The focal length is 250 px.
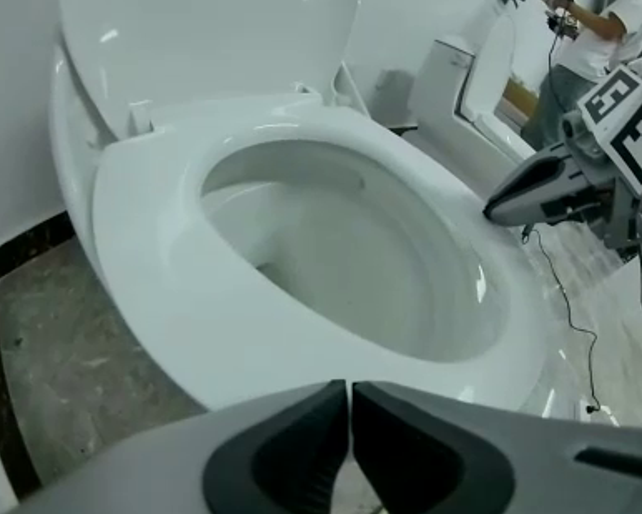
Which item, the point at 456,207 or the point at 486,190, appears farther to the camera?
the point at 486,190

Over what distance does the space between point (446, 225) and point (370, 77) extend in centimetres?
96.9

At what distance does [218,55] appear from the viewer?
24.4cm

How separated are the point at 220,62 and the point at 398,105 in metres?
1.167

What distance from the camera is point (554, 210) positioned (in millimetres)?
166

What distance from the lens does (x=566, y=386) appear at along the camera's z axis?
0.703 meters

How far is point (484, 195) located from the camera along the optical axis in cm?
87.8

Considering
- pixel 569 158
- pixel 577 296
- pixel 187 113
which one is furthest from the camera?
pixel 577 296

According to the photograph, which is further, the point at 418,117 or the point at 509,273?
the point at 418,117

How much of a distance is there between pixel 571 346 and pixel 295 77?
1555 millimetres

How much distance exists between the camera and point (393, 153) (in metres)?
0.285

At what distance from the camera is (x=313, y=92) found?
34.9cm

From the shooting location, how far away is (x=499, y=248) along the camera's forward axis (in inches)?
7.78

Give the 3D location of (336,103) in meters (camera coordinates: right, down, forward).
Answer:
(0.022, -0.256, 0.382)

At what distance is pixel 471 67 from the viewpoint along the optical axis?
67.6 centimetres

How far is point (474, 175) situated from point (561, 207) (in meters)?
0.849

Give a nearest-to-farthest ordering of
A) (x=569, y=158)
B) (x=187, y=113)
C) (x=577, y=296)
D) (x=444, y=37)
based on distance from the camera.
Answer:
(x=569, y=158) < (x=187, y=113) < (x=444, y=37) < (x=577, y=296)

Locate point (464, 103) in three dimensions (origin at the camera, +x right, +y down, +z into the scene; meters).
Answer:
(0.530, -0.587, 0.770)

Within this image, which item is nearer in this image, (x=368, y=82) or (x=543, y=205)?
(x=543, y=205)

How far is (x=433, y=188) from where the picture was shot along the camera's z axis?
0.823 feet

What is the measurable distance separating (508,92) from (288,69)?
8.258 ft

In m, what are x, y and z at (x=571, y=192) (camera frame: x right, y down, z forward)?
(0.208, -0.056, 0.148)

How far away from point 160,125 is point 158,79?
2.26 inches
